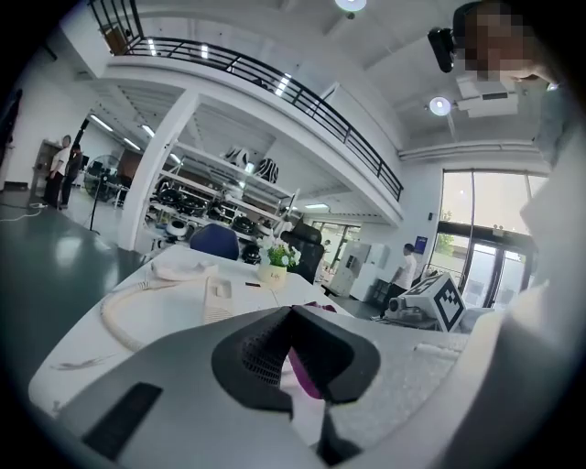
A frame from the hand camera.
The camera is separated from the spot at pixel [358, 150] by 2.57 meters.
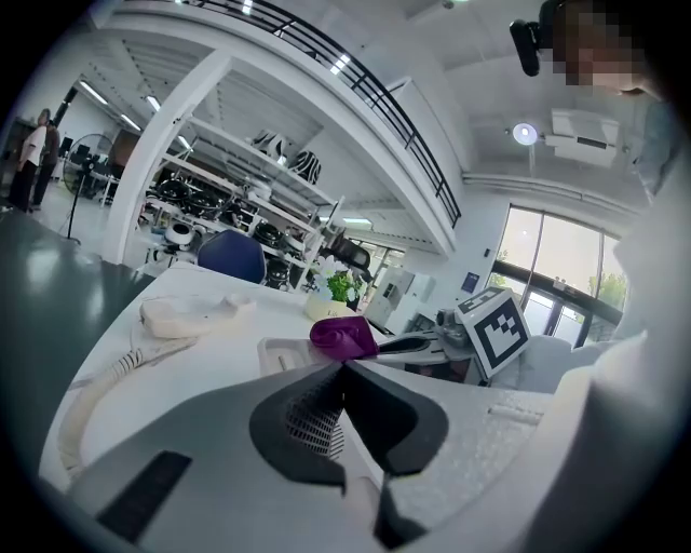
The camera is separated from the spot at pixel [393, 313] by 3.99 meters.
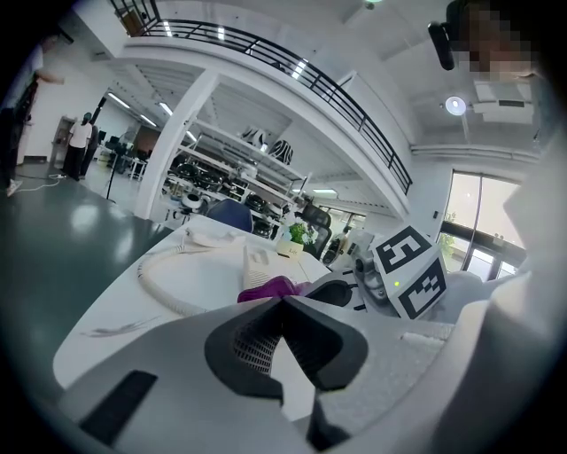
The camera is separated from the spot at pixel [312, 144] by 2.58 meters.
